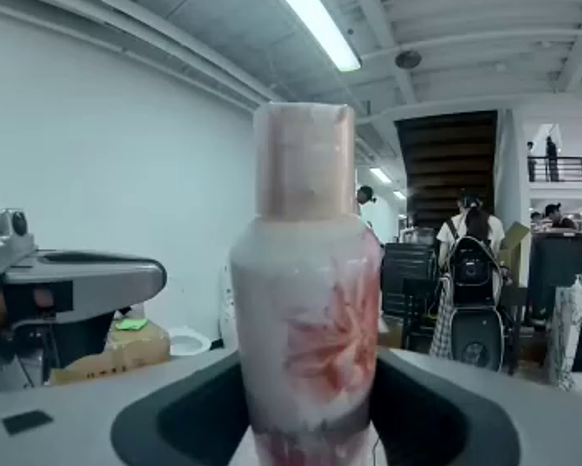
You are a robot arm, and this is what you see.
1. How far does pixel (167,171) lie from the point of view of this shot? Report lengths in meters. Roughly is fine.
Its depth is about 2.05 meters.
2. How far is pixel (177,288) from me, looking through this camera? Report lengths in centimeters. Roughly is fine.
Close to 216 centimeters.
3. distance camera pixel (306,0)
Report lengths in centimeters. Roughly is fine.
Somewhere near 113 centimeters.
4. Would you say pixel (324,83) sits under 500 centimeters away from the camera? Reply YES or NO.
YES
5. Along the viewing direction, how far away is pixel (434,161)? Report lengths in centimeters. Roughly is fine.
Approximately 320 centimeters.
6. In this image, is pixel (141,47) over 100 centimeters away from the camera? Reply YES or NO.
YES
